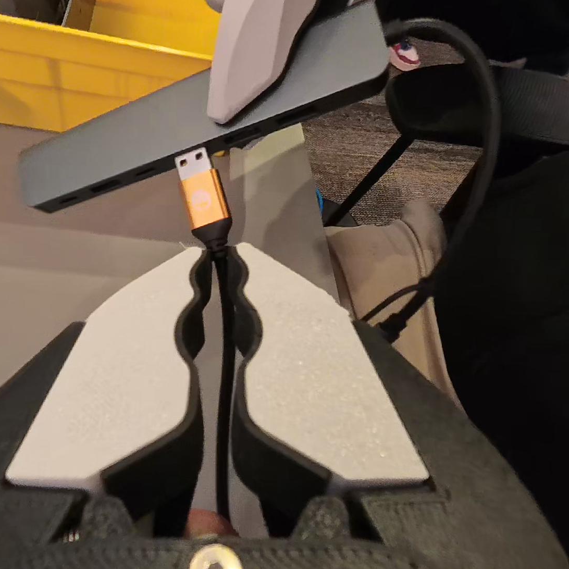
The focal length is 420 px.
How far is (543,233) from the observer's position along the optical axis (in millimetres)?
317

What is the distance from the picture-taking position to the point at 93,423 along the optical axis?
0.219 feet

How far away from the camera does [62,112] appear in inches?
11.94

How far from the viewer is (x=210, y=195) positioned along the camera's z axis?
13.9cm

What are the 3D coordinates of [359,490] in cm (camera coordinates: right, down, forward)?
(1.0, 3.0, 6.5)

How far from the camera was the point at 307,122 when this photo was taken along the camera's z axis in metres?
1.482

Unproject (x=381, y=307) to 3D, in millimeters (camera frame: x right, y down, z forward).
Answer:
(79, 19, 383)

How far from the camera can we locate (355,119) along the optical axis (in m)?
1.565

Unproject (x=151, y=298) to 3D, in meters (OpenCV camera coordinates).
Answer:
(-0.033, 0.003, 0.097)

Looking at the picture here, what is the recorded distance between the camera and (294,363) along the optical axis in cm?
8.4

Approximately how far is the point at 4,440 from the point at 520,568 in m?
0.075

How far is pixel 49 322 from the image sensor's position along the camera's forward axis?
261mm

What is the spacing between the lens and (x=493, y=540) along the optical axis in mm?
61
